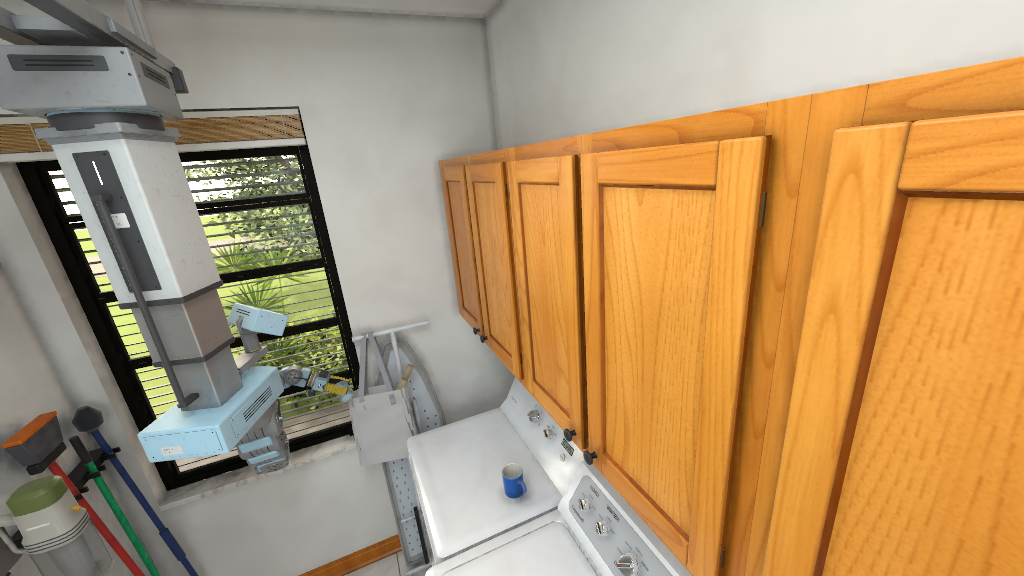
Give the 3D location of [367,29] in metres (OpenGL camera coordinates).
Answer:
(-0.592, 1.060, -1.576)

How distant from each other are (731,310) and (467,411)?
1950mm

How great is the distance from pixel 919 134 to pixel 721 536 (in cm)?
58.2

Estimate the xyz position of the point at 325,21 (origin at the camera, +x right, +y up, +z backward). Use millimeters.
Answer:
(-735, 1050, -1515)

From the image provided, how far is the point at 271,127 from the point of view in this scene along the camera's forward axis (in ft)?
5.030

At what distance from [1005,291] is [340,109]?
1868 millimetres

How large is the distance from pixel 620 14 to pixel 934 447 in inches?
42.34

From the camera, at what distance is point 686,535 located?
26.49 inches

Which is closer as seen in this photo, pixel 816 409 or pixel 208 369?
pixel 816 409

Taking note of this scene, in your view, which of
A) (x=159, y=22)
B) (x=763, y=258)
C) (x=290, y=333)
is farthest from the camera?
(x=290, y=333)

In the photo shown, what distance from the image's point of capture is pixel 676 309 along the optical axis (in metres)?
0.591

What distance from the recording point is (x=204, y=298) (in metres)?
1.018

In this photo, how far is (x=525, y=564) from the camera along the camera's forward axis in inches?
46.34

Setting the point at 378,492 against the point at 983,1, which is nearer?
the point at 983,1

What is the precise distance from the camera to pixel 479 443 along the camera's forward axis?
1.733 metres

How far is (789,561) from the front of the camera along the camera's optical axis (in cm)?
48.5

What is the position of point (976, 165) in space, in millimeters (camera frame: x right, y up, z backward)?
(337, 89, -278)

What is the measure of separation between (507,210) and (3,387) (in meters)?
1.726

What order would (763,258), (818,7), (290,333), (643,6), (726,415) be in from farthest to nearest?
(290,333) → (643,6) → (818,7) → (726,415) → (763,258)

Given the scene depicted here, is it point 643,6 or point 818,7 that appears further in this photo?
point 643,6

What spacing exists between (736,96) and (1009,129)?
0.575 m

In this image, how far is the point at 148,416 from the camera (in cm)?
170.0

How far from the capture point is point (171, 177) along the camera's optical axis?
3.076 feet
